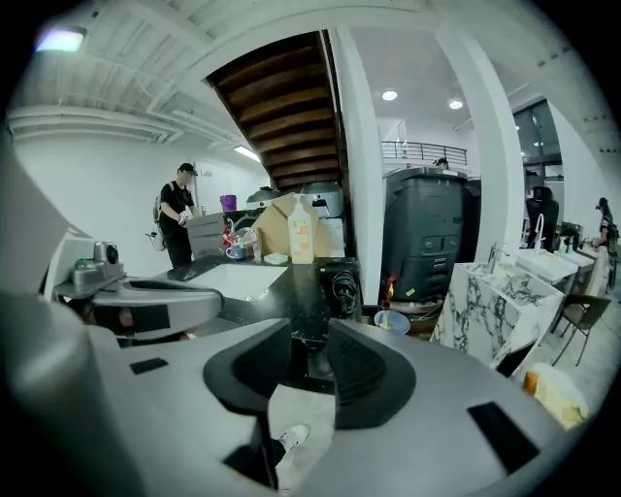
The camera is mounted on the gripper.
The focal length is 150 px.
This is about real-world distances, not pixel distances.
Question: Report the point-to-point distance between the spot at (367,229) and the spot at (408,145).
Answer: ~6.21 m

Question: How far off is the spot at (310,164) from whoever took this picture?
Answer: ~2.28 m

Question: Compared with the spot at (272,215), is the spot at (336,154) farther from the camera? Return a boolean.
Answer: true

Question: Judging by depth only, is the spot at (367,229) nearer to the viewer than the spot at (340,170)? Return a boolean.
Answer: true

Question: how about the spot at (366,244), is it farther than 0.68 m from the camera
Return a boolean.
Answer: true

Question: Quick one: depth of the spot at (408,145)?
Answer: ~4.33 m

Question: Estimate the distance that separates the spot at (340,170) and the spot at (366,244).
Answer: ~1.86 m

